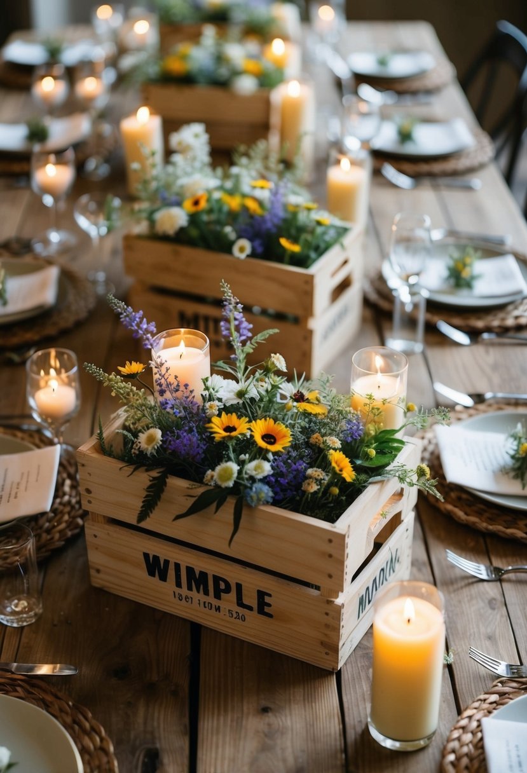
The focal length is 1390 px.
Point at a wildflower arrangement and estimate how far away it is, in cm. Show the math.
Position in the image: (252, 431)
Opposite edges: (85, 366), (434, 480)
Apparent span = √((434 − 85)² + (480 − 366)²) = 367 px
Real span ≈ 41.0 cm
Depth = focal length × real span ÷ apparent span = 1390 × 41.0 ÷ 367 = 155.3 cm
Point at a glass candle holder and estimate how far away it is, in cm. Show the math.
Position in the image: (406, 665)
Opposite edges: (402, 751), (411, 580)
Apparent span = √((411 − 402)² + (751 − 580)²) = 171 px
Real span ≈ 17.4 cm
Depth = focal length × real span ÷ apparent span = 1390 × 17.4 ÷ 171 = 141.4 cm
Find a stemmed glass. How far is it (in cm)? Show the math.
Position in the image: (409, 274)
Opposite edges: (408, 353), (411, 213)
Apparent span = √((411 − 408)² + (353 − 213)²) = 140 px
Real span ≈ 20.6 cm
Depth = focal length × real span ÷ apparent span = 1390 × 20.6 ÷ 140 = 204.5 cm
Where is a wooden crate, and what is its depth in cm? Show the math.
Position in the image: (260, 562)
Opposite edges: (86, 530), (406, 576)
Apparent span = √((406 − 86)² + (576 − 530)²) = 323 px
Real span ≈ 36.4 cm
Depth = focal length × real span ÷ apparent span = 1390 × 36.4 ÷ 323 = 156.6 cm
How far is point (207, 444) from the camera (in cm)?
155.4
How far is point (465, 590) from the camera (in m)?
1.658
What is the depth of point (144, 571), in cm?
162.2
